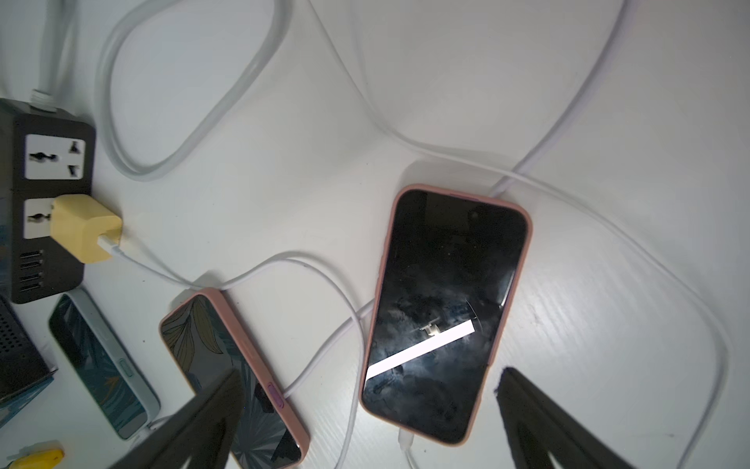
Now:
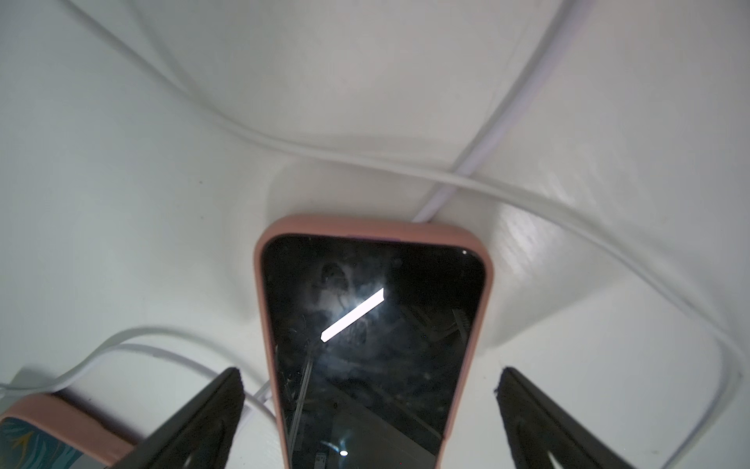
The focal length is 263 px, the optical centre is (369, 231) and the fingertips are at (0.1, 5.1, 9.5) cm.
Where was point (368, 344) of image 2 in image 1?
[447, 269]
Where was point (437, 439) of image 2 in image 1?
[483, 364]
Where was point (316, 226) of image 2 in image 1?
[432, 188]
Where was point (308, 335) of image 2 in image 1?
[410, 258]
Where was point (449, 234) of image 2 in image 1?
[508, 203]
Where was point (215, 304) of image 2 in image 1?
[350, 242]
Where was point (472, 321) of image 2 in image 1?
[517, 262]
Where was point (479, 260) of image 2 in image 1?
[525, 220]
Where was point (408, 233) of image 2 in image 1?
[484, 198]
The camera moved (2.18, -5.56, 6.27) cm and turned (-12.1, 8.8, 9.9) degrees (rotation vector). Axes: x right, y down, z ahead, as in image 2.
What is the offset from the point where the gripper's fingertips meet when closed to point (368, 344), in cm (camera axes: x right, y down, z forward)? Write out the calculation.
In image 1: (447, 269)
Lens distortion: small
Corrected for the turn = (447, 269) rotated by (12.1, -8.8, -9.9) degrees = (405, 203)
Disparity in y = 203 - 344 = -141 px
Pixels from centre = 203 - 231 = -28 px
Depth = (focal length · move down - pixels from centre · move ahead) / disparity = (263 · (-5.56) - (-28) · 6.27) / (-141) = (-1462.28 - (-175.56)) / (-141) = -1286.72 / (-141) = 9.1 cm
Right of the camera ≈ 0.0 cm
Down from the camera ≈ 3.6 cm
Offset = (right, down, depth) - fingertips = (0.0, 3.6, 9.1) - (0.1, 5.1, 9.5) = (-0.1, -1.5, -0.4) cm
Between the fingers? maybe
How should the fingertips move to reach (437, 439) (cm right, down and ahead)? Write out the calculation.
In image 1: (483, 364)
Lens distortion: small
Corrected for the turn = (483, 364) rotated by (12.1, -8.8, -9.9) degrees = (446, 280)
Disparity in y = 280 - 439 = -159 px
Pixels from centre = 280 - 231 = 49 px
Depth = (focal length · move down - pixels from centre · move ahead) / disparity = (263 · (-5.56) - 49 · 6.27) / (-159) = (-1462.28 - 307.23) / (-159) = -1769.51 / (-159) = 11.1 cm
Right of the camera ≈ 2.9 cm
Down from the camera ≈ 8.2 cm
Offset = (right, down, depth) - fingertips = (2.9, 8.2, 11.1) - (0.1, 5.1, 9.5) = (2.8, 3.1, 1.6) cm
Between the fingers? no
